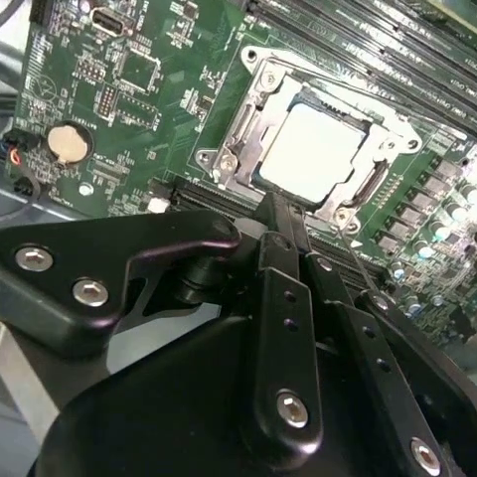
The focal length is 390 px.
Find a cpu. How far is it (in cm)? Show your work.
Position in the image: (310, 150)
Edges: (293, 192), (331, 117)
Apparent span = sqrt((331 - 293)^2 + (192 - 117)^2) = 84 px
Physical span ≈ 4.4 cm
Depth = focal length * physical span / apparent span = 390 * 4.4 / 84 = 20.4 cm
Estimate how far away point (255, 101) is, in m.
0.192
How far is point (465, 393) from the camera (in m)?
0.091
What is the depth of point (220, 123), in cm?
20.3
